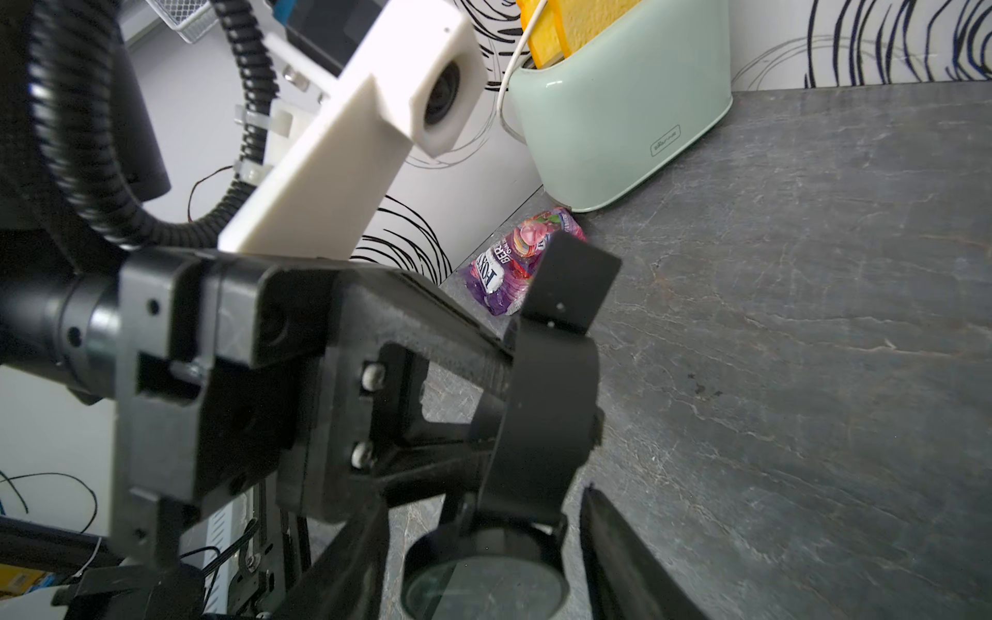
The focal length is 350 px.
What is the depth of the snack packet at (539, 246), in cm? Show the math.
Physical size: about 14.0 cm
Edges: (478, 300), (573, 217)
Size in pixels = sqrt((573 - 478)^2 + (300 - 217)^2) = 126 px
Depth = focal length * physical size / size in pixels = 350 * 14.0 / 126 = 38.9 cm
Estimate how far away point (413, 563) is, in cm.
7.9
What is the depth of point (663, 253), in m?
0.35
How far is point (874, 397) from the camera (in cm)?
20.8
